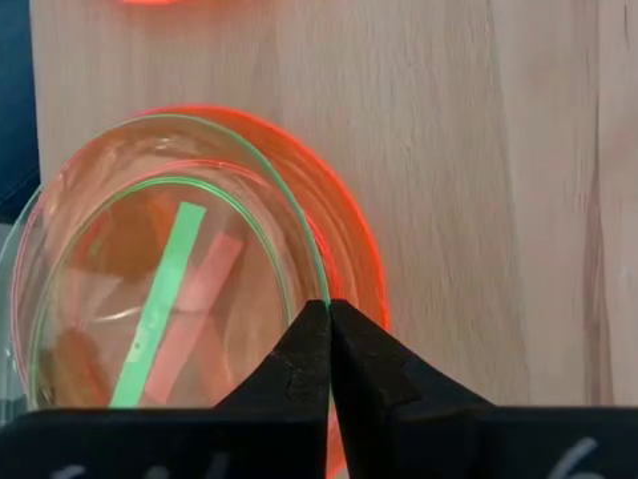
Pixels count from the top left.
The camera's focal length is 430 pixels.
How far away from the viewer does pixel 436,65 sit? 0.148 m
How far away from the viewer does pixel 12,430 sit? 0.033 m
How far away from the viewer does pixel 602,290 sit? 0.271 m
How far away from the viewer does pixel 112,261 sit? 0.160 m
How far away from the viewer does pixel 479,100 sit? 0.145 m
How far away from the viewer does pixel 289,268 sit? 0.149 m
